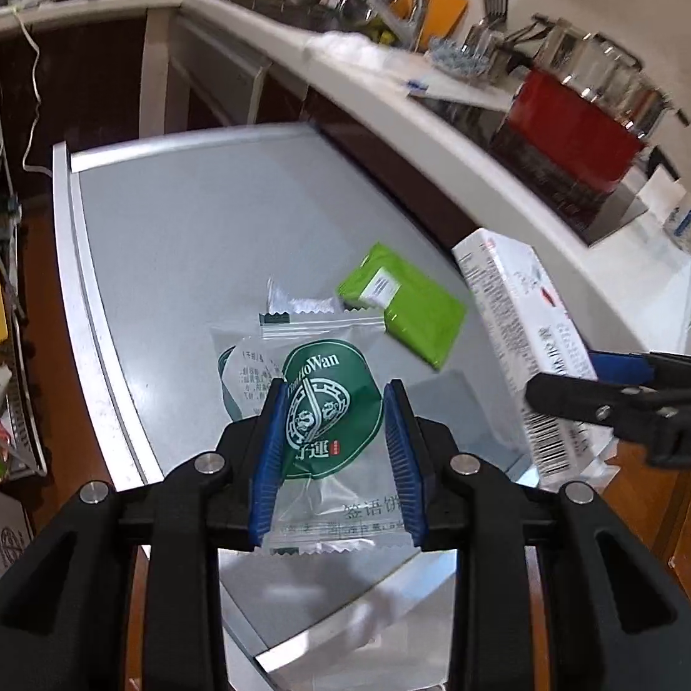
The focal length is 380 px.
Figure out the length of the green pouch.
11.2 cm
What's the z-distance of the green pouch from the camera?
33.8 cm
